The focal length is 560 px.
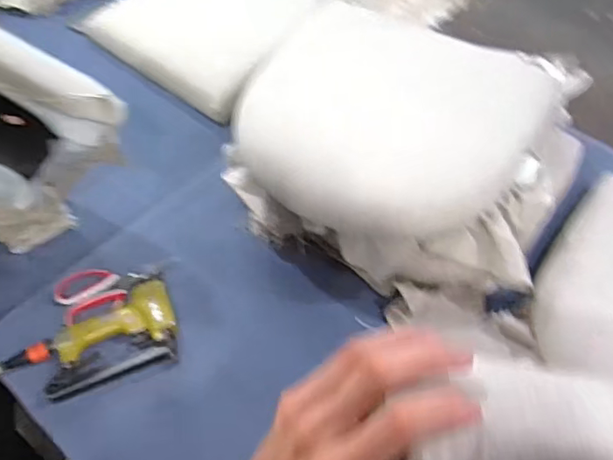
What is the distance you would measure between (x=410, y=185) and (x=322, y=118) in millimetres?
163

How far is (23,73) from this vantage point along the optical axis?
696mm

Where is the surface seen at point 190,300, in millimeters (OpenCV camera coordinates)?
(-183, 111, 883)

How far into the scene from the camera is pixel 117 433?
76.3 cm

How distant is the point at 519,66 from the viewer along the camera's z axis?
911 millimetres

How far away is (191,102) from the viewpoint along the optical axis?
1164mm

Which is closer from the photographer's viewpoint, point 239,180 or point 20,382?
point 20,382

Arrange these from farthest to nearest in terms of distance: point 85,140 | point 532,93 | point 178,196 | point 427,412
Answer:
1. point 178,196
2. point 532,93
3. point 85,140
4. point 427,412

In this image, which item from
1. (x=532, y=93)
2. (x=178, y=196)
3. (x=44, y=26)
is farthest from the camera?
(x=44, y=26)

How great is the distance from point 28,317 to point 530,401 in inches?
31.26

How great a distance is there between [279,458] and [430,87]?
670 mm

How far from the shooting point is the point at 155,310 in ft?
2.760

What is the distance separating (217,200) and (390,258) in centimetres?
34.8

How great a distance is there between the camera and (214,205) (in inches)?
40.17

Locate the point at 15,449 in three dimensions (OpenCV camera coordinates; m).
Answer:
(-0.578, 0.434, 1.107)

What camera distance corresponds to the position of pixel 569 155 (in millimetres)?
1037

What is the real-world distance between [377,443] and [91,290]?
2.420 feet

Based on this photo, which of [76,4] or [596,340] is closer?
[596,340]

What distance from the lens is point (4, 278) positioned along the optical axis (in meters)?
0.901

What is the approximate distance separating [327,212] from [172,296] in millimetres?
277

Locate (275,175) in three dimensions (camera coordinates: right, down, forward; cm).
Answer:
(-4.6, -8.0, 82.7)

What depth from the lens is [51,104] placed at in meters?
0.705
